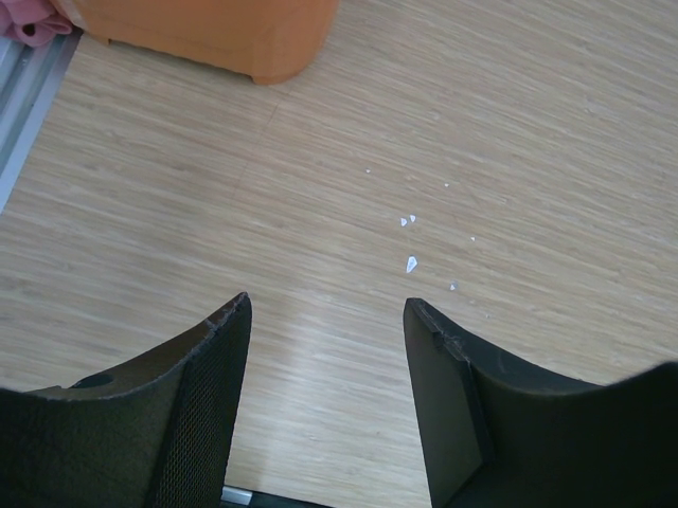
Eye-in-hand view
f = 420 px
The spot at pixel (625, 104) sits 18.7 inches from the camera.
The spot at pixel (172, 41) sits 13.4 inches from the camera.
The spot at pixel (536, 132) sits 17.5 inches from the camera.
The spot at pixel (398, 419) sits 14.6 inches from the camera.
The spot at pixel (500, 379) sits 3.0 inches from the camera.
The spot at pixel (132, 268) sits 13.6 inches from the camera.
